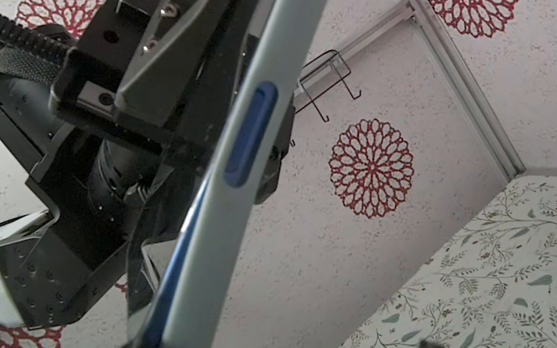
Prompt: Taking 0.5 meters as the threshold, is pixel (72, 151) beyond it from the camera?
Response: no

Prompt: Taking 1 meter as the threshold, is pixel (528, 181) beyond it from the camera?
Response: no

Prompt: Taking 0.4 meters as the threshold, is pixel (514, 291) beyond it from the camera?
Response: yes

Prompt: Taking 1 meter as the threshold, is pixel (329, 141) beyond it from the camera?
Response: no

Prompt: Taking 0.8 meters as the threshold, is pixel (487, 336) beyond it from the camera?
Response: no

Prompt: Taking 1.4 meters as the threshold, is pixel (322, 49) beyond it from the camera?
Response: no

